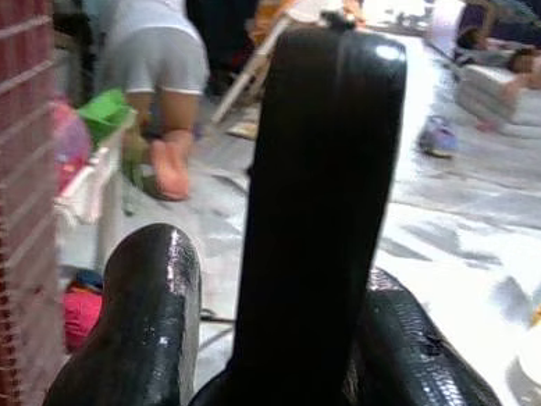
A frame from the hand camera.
Operator: In this picture, how far from the camera is the spot at (63, 178), in millimeters? No need to be exact. Digits only.
Robot: 921
Operator: Is the camera closer to the spot at (0, 54) than to the spot at (153, 231)?
Robot: No.
Operator: Would you say the spot at (25, 278) is behind the spot at (124, 245), depth-wise, from the camera's view?
Robot: Yes.
Operator: Which is more close to camera, the spot at (39, 309) or the spot at (406, 301)?
Robot: spot at (406, 301)
